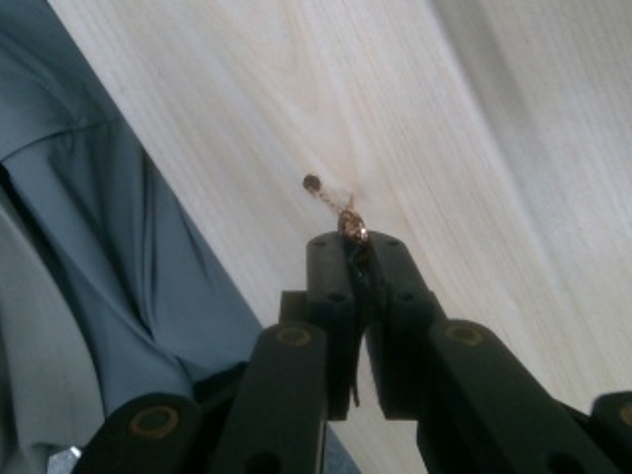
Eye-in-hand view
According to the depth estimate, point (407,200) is 16.2 cm from the camera.
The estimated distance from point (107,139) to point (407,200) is 15.4 cm.
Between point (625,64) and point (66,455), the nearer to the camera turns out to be point (625,64).
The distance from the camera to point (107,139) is 21.5 cm.
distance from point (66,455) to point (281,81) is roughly 24.3 cm
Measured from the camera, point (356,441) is 20.0 cm away.
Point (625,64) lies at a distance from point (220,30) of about 13.7 cm.
